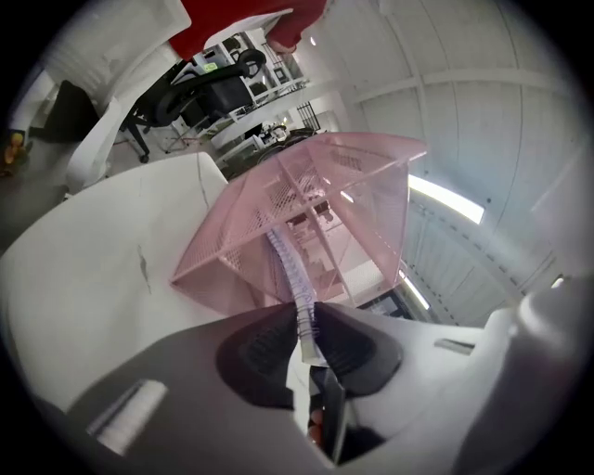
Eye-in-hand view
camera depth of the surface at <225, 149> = 245.4 cm
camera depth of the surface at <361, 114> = 216.4 cm
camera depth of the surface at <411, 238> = 275.6 cm
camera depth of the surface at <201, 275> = 15.3 cm
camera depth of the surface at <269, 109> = 191.8 cm
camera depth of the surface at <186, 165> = 20.3 cm
